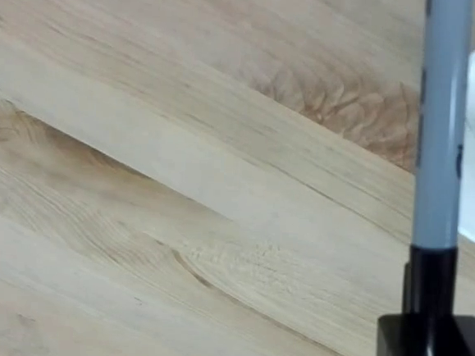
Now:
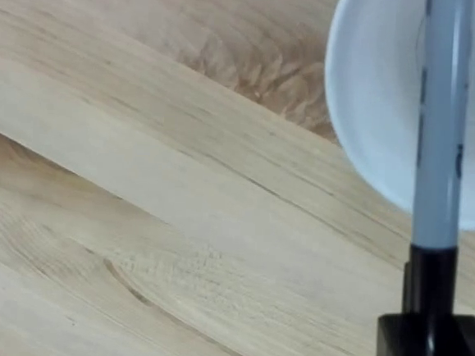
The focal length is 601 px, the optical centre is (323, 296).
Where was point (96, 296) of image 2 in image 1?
[163, 280]
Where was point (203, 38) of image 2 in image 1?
[274, 69]
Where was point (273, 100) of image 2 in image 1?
[333, 122]
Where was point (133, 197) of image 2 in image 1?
[202, 198]
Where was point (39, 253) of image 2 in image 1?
[112, 244]
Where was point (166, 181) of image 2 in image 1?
[234, 186]
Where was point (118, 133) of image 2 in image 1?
[192, 144]
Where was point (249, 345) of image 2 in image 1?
[300, 321]
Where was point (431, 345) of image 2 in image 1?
on the gripper
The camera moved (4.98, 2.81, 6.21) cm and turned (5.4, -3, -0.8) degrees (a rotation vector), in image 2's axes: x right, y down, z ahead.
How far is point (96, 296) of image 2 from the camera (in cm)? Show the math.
In image 1: (163, 280)
Lens distortion: small
With the camera's turn undone = (163, 280) rotated by (-5.4, 3, 0.8) degrees = (196, 335)
Disparity in x = 196 − 96 = 100 px
Pixels from centre = 196 − 323 = -127 px
Depth = (focal length × move right − pixels from centre × move ahead) ÷ disparity = (601 × 4.98 − (-127) × 6.21) ÷ 100 = (2992.98 − (-788.67)) ÷ 100 = 3781.65 ÷ 100 = 37.8 cm
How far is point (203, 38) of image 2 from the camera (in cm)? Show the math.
In image 1: (274, 69)
Lens distortion: small
With the camera's turn undone = (274, 69) rotated by (-5.4, 3, 0.8) degrees = (309, 132)
Disparity in x = 309 − 203 = 106 px
Pixels from centre = 309 − 323 = -14 px
Depth = (focal length × move right − pixels from centre × move ahead) ÷ disparity = (601 × 4.98 − (-14) × 6.21) ÷ 106 = (2992.98 − (-86.94)) ÷ 106 = 3079.92 ÷ 106 = 29.1 cm
